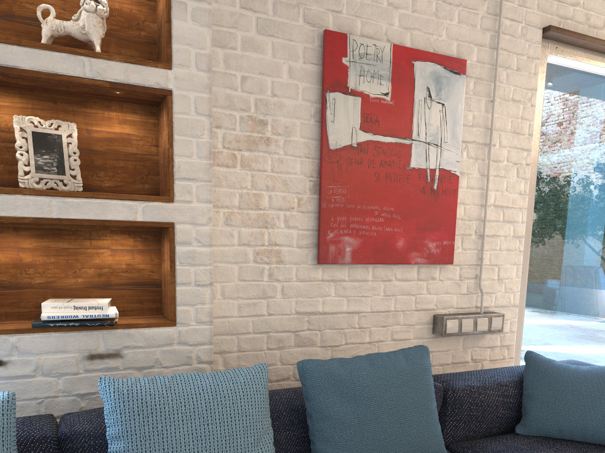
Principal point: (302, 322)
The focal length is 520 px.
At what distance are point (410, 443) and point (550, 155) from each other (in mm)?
2012

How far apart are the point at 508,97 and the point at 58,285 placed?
2.27 meters

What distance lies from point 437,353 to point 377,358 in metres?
0.90

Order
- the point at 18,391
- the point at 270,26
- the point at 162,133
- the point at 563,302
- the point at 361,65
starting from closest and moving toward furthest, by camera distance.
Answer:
the point at 18,391 → the point at 162,133 → the point at 270,26 → the point at 361,65 → the point at 563,302

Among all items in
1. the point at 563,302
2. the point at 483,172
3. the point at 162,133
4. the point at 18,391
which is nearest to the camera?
the point at 18,391

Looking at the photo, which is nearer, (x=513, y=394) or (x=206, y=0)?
(x=206, y=0)

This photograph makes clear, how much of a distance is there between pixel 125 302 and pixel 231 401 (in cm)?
67

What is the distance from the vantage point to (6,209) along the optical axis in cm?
159

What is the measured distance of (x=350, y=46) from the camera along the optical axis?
7.04ft

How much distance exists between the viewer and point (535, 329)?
3.04 metres

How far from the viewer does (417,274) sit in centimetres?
250

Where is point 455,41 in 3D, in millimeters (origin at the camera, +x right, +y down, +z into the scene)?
(711, -1309, 2397)

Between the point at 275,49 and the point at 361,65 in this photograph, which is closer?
the point at 275,49

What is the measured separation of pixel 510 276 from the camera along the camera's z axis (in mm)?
2764

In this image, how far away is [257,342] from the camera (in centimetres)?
220

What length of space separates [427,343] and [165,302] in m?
1.33

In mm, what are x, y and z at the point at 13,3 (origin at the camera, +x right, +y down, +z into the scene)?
(-934, -1033, 1667)

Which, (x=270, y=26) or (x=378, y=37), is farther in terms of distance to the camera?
(x=378, y=37)

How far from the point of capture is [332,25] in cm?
213

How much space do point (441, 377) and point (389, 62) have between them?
1387 mm

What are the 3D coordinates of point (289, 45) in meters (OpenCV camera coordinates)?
(-0.05, -1.11, 2.07)

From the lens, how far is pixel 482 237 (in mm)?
2619

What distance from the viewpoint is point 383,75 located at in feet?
7.32
